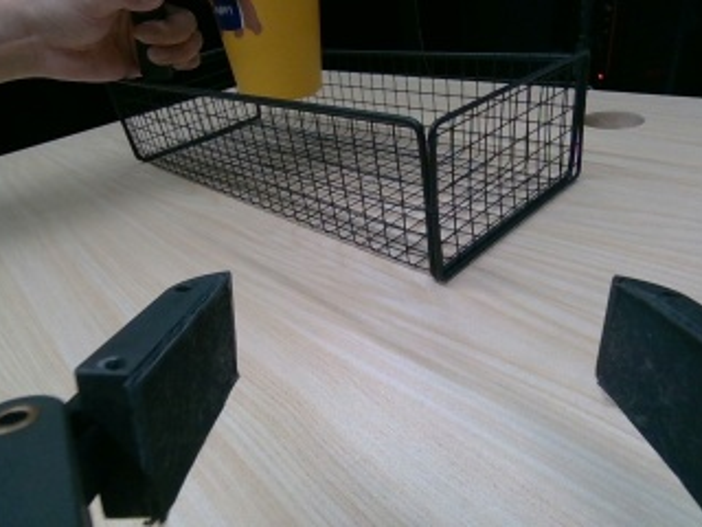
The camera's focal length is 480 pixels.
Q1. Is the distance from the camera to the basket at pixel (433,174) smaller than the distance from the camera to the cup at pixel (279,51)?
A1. Yes.

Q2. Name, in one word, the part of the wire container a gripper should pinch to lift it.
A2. Rim

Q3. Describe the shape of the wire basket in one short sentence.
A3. The wire basket is a shallow, open rectangular box.

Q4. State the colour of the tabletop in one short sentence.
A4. The tabletop is a light beige wood colour.

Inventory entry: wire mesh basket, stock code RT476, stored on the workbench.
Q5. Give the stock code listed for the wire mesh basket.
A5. Stock code RT476

